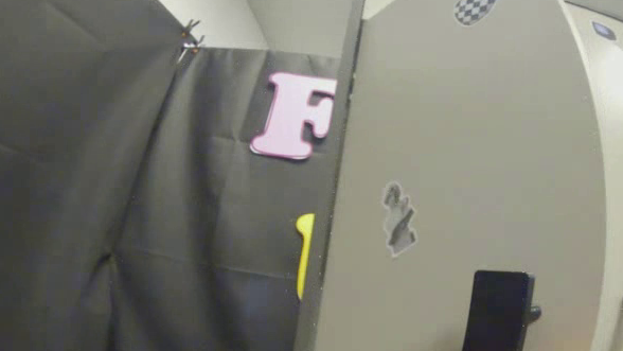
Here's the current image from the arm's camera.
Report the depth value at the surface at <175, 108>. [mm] ~1049 millimeters
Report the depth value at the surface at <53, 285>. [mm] ~622 millimeters
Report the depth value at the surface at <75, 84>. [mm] ~705 millimeters
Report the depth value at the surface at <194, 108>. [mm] ~1049 millimeters
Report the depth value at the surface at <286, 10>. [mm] ~2541 millimeters
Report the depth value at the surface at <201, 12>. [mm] ~1860 millimeters
